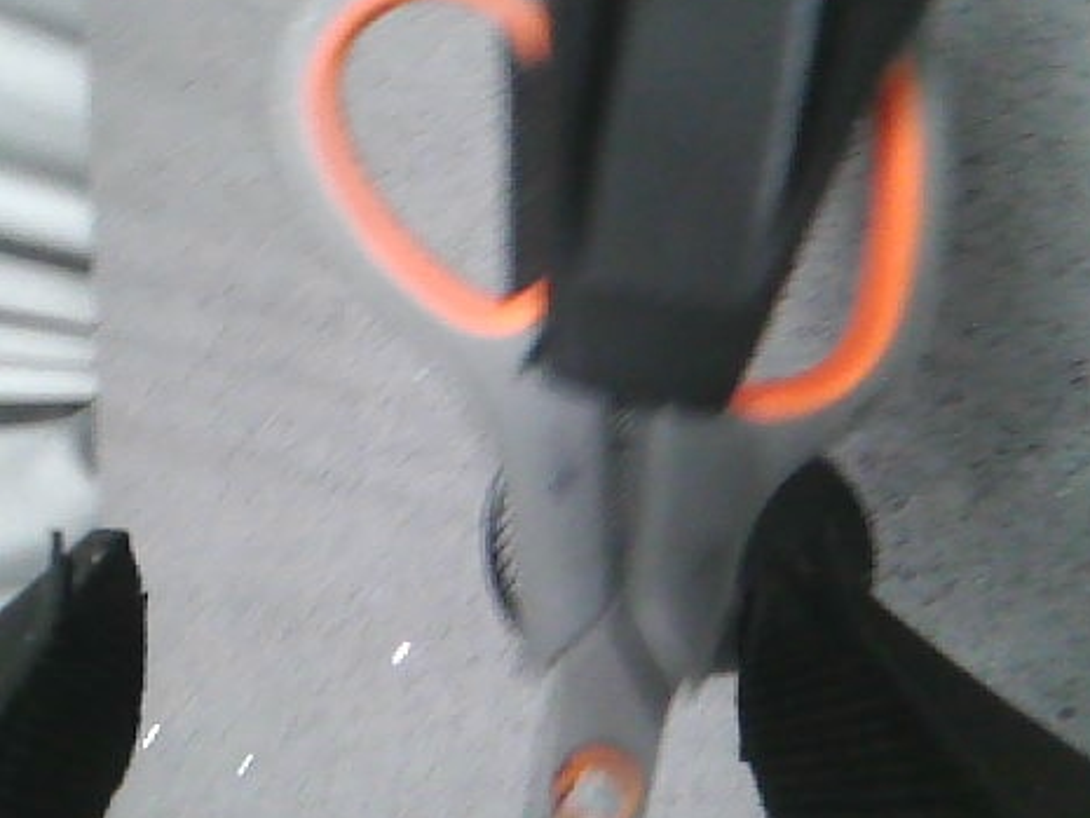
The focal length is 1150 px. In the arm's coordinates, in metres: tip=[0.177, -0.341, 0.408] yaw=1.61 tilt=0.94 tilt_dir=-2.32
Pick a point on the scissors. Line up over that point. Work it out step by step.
Scissors: at (638, 502)
Where the gripper would land: (602, 622)
Gap right in the image ≈ 0.006 m
Gap up in the image ≈ 0.014 m
Image right, in the arm's axes = (cos(yaw), sin(yaw)) = (cos(1.61), sin(1.61)) = (-0.039, 0.999)
Image up, in the arm's axes = (-sin(yaw), cos(yaw)) = (-0.999, -0.039)
Move = gap right * image right + gap up * image up = 0.006 * (-0.039, 0.999) + 0.014 * (-0.999, -0.039) = (-0.014, 0.005) m
Target = tip + move = (0.177, -0.341) + (-0.014, 0.005) = (0.163, -0.336) m
Length of the move = sqrt((-0.014)^2 + 0.005^2) = 0.015 m
Lined up before the move (within 0.02 m)? 0.015 < 0.02, so yes
